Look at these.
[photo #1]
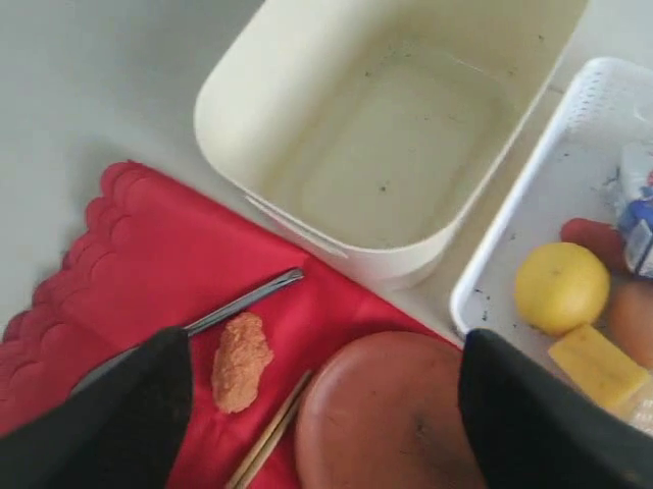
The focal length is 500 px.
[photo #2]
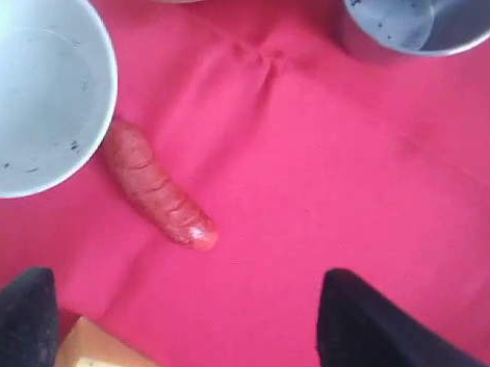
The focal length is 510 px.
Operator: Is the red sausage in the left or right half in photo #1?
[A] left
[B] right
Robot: B
